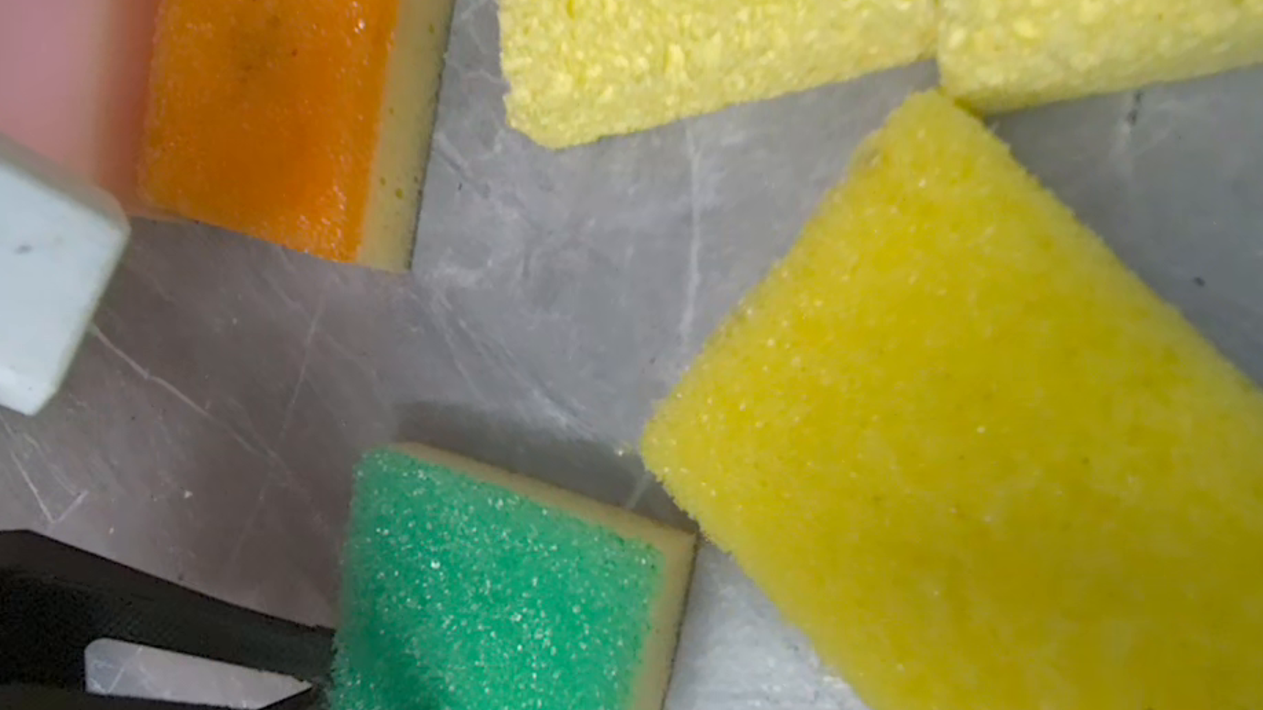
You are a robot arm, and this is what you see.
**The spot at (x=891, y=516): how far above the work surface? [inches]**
approximately 0.7 inches

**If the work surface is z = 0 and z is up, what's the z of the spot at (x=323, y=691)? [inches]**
approximately 0.6 inches

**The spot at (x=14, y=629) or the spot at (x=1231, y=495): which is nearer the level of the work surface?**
the spot at (x=1231, y=495)

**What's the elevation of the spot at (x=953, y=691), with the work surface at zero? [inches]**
approximately 0.7 inches

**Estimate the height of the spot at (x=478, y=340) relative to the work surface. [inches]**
approximately 0.0 inches

